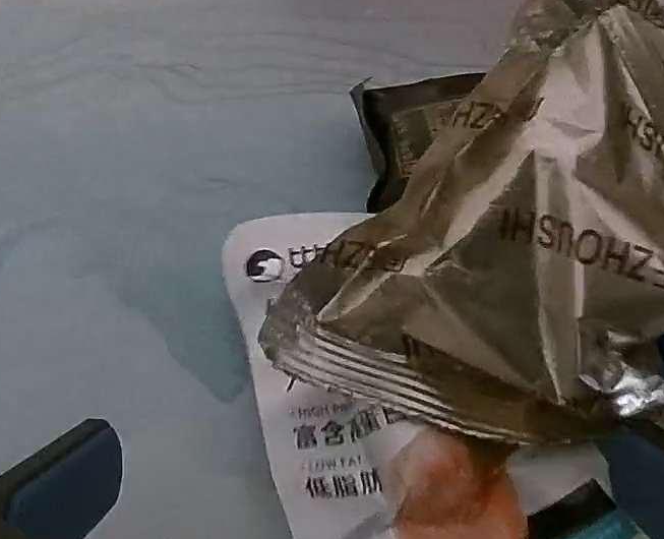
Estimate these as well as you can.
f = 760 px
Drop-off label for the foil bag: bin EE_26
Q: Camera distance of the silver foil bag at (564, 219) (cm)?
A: That's 13.3 centimeters.
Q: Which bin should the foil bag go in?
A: Bin EE_26
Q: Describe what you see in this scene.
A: A crinkled, shiny foil bag with dark lettering, a white pouch with Chinese text and a dark package are grouped on the right side of a pale surface. The left side of the surface is mostly empty, and dark blue gripper parts show at the edges of the view.
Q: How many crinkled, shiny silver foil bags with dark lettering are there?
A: There is one shiny foil bag.
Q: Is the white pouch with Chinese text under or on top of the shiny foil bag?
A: Under
